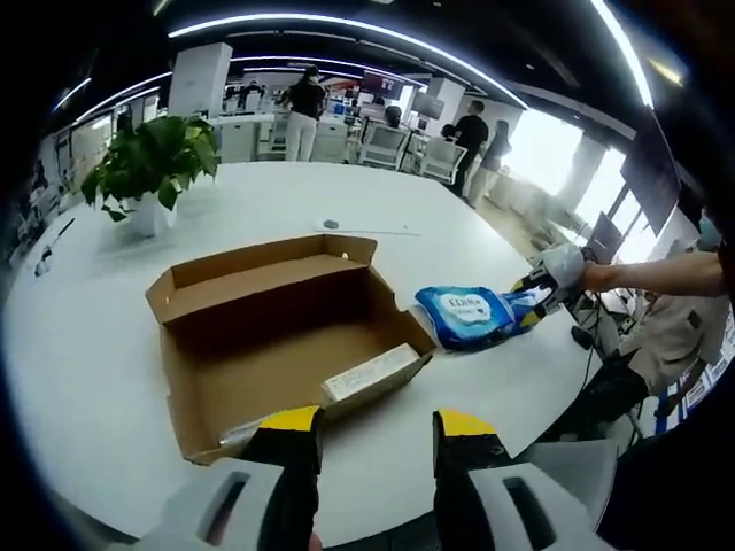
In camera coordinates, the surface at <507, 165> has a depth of 3.4 m.
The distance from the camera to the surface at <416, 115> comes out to 2.7 m.
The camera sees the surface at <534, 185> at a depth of 3.3 m.
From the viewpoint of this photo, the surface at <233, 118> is 2.0 m away.
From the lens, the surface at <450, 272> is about 0.6 m away.
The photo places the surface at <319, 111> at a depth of 2.0 m.
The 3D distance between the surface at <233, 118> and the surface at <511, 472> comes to 3.6 m.
